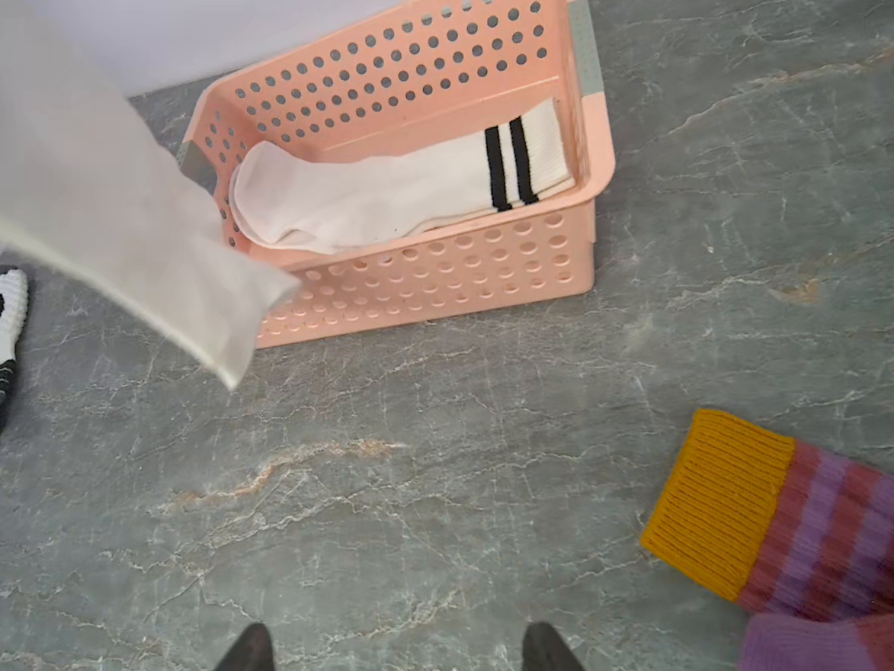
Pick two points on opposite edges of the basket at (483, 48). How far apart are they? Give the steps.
Actual span ≈ 20.9 cm
Edge pixels: (371, 19), (428, 318)
Span in pixels = √((428 - 371)² + (318 - 19)²) = 304 px
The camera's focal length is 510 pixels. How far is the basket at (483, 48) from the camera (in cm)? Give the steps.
Depth = focal length × actual span / span in pixels = 510 × 20.9 / 304 = 35.1 cm
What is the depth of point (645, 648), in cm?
22.1
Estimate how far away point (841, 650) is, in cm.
17.9
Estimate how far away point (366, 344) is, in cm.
34.8
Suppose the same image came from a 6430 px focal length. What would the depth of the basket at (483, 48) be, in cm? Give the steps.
Depth = focal length × actual span / span in pixels = 6430 × 20.9 / 304 = 442.1 cm
